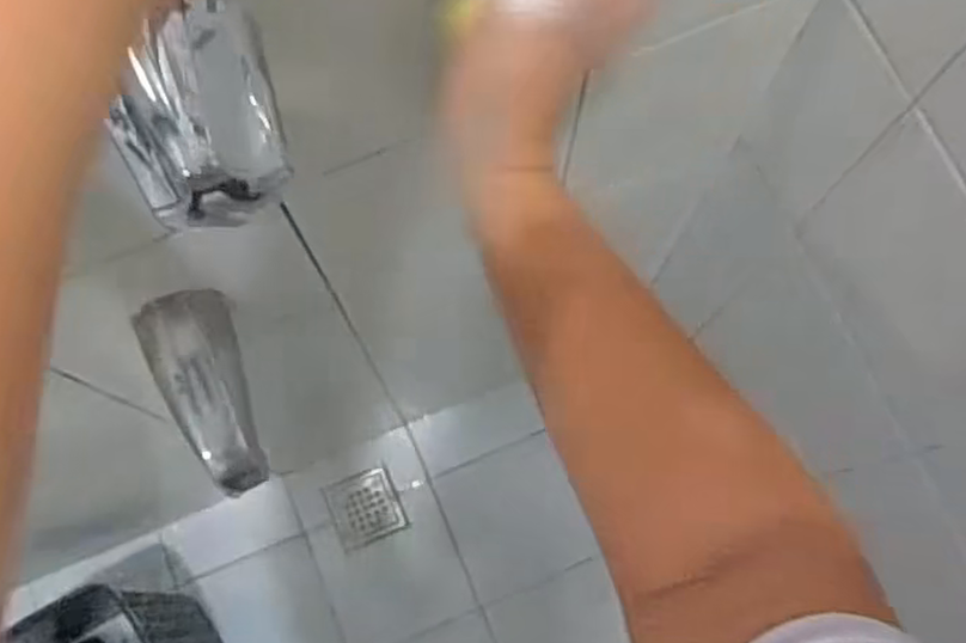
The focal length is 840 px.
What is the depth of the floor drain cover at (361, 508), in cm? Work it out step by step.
Edge pixels: (332, 523), (399, 494)
Real size ≈ 10.9 cm
Apparent size = √((399 − 332)² + (523 − 494)²) = 73 px
Distance from the camera = focal length × real size / apparent size = 840 × 10.9 / 73 = 125.4 cm
